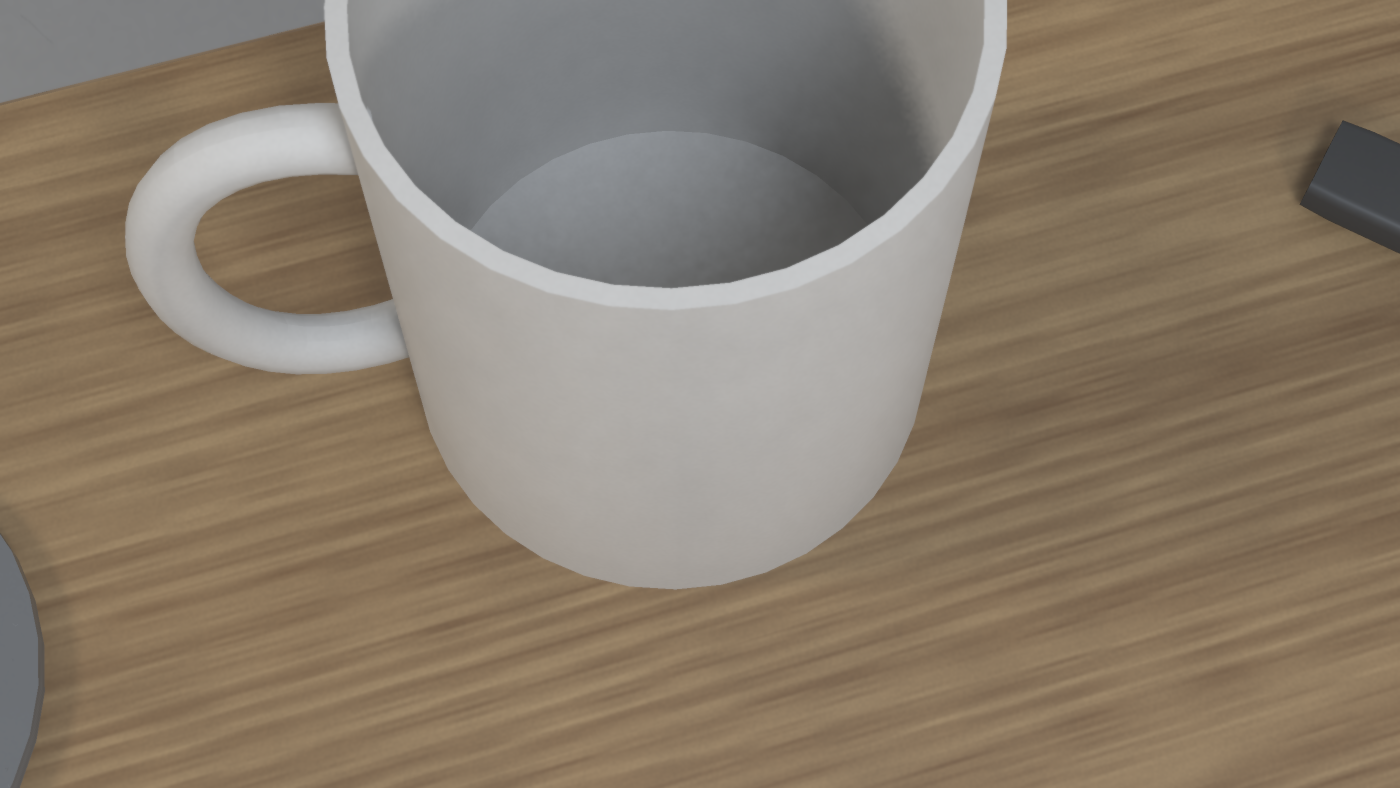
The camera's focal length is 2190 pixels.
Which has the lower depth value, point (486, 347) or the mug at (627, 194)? Point (486, 347) is nearer.
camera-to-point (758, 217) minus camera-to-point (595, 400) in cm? by 9.6 cm
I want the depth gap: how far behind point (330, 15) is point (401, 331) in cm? Roughly 6.9 cm farther from the camera.
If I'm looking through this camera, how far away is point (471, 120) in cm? 36.9 cm or so.
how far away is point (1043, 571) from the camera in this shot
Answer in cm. Somewhere near 37.6 cm.
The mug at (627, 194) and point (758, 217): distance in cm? Roughly 2.4 cm.
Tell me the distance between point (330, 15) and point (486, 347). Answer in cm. Roughly 4.9 cm.
